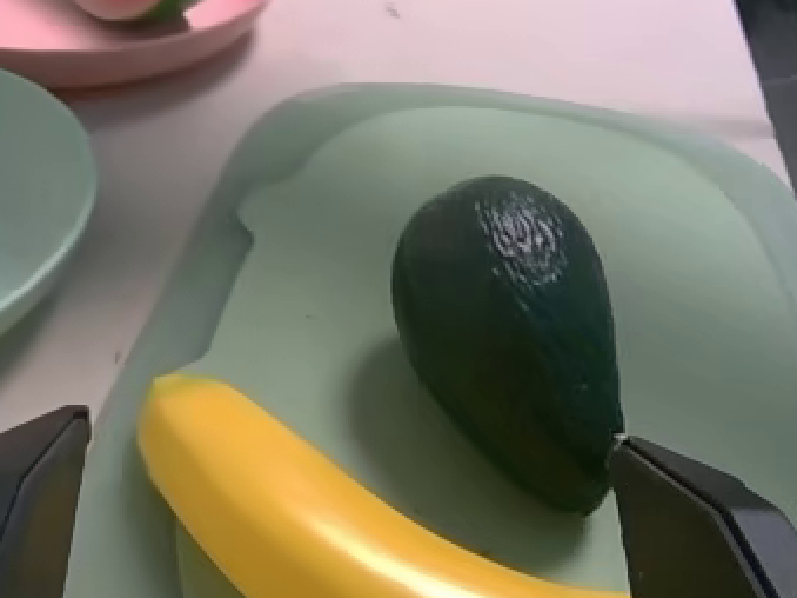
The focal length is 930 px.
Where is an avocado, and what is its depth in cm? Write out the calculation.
Location: (499, 283)
Edges: (478, 180), (536, 495)
Span in the image = √((536 − 478)² + (495 − 180)²) = 320 px
Actual span ≈ 8.5 cm
Distance = focal length × actual span ÷ span in the image = 930 × 8.5 ÷ 320 = 24.7 cm
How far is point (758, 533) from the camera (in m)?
0.094
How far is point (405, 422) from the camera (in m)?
0.264
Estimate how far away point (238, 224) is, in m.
0.329
